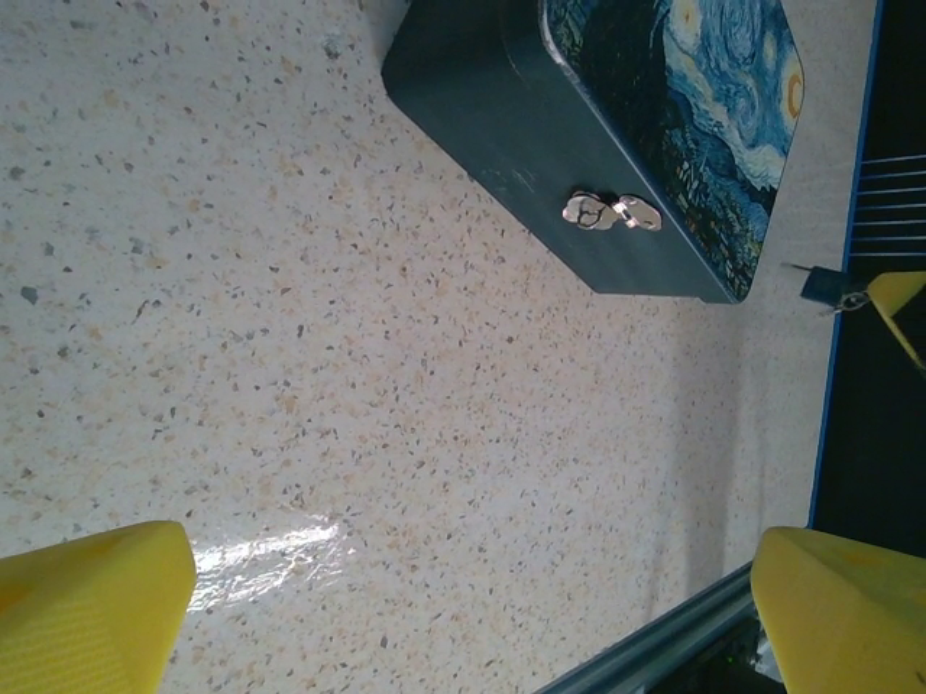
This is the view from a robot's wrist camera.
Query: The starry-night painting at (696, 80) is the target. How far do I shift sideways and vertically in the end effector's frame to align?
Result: right 8.0 cm, then up 6.7 cm
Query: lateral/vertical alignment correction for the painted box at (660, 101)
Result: right 6.2 cm, then up 6.1 cm
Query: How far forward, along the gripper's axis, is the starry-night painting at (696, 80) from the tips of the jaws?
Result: about 15.7 cm
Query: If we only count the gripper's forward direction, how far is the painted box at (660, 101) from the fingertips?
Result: about 13.7 cm
